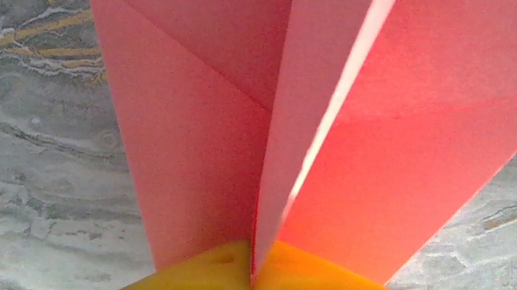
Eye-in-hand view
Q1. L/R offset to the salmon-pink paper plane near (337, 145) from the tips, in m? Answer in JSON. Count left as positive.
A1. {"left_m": -0.022}

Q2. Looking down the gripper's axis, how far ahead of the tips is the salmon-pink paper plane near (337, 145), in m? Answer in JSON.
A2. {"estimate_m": 0.016}

